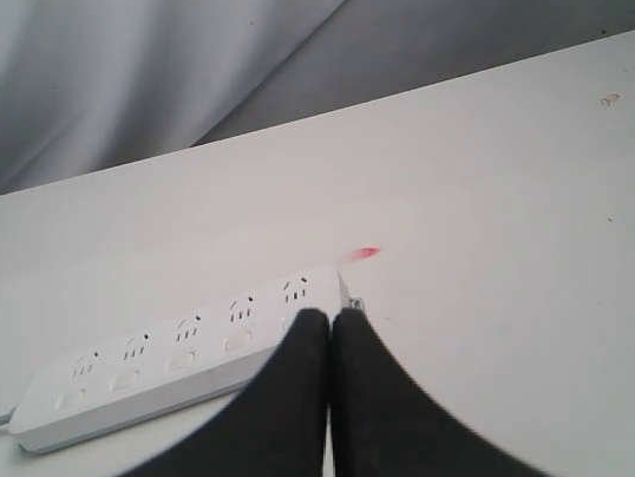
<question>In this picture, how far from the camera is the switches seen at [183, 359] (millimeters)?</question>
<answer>396 mm from the camera.</answer>
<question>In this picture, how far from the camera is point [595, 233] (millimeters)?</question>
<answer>378 mm from the camera.</answer>
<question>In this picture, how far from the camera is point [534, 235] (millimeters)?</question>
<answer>397 mm from the camera.</answer>
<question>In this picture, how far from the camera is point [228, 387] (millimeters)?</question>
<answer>389 mm from the camera.</answer>
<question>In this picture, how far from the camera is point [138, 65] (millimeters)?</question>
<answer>730 mm from the camera.</answer>
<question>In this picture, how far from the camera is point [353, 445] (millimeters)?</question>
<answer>70 mm from the camera.</answer>
